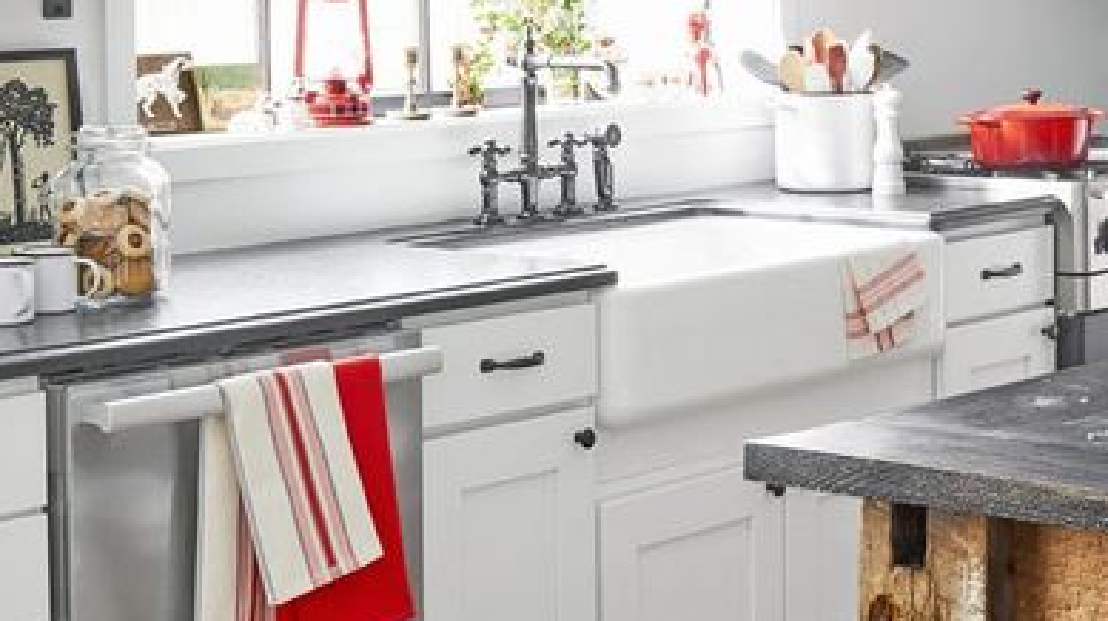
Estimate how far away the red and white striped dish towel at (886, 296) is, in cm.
453.1
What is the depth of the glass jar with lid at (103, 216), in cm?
368.4
